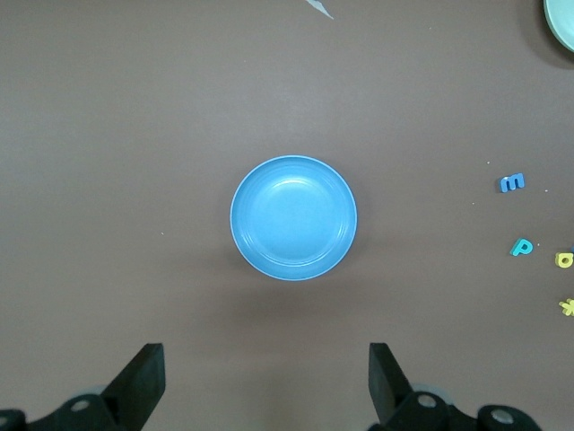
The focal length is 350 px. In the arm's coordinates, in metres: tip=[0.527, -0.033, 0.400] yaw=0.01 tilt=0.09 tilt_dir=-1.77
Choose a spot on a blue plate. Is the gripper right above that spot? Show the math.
Blue plate: pixel (293, 208)
Where the gripper would land: (287, 215)
Error right in the image ≈ 0.010 m
Error up in the image ≈ 0.010 m
Image right, in the arm's axes = (cos(yaw), sin(yaw)) = (cos(0.01), sin(0.01)) = (1.000, 0.010)
Image up, in the arm's axes = (-sin(yaw), cos(yaw)) = (-0.010, 1.000)
Move = error right × image right + error up × image up = 0.010 × (1.000, 0.010) + 0.010 × (-0.010, 1.000) = (0.010, 0.010) m
Target = tip + move = (0.527, -0.033) + (0.010, 0.010) = (0.537, -0.023) m
Length of the move = √(0.010² + 0.010²) = 0.014 m
Lined up (within 0.02 m)? 0.014 < 0.02, so yes
